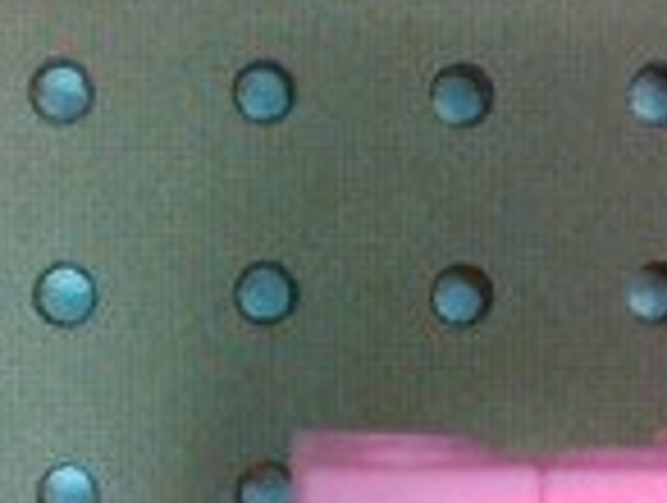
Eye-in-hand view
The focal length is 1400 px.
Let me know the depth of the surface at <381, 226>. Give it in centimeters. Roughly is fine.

About 18 cm from the camera.

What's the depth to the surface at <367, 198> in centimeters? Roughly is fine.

Around 18 cm.

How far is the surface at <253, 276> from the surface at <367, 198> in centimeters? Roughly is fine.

roughly 2 cm

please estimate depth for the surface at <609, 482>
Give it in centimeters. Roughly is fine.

11 cm.

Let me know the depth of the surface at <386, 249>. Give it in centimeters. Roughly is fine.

18 cm, roughly.

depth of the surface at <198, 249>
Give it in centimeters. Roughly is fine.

The surface at <198, 249> sits about 18 cm away.

